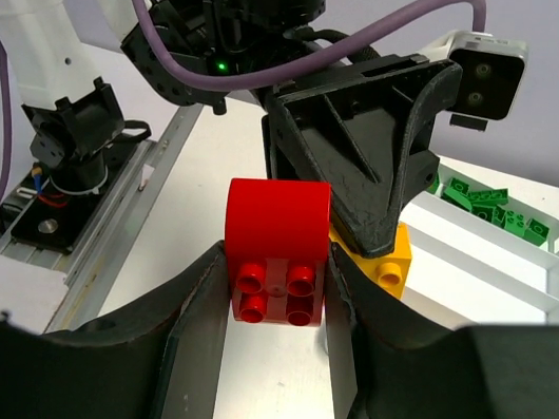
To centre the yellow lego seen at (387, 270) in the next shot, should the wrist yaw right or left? Right.
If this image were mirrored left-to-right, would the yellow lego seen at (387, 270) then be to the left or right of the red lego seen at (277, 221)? Left.
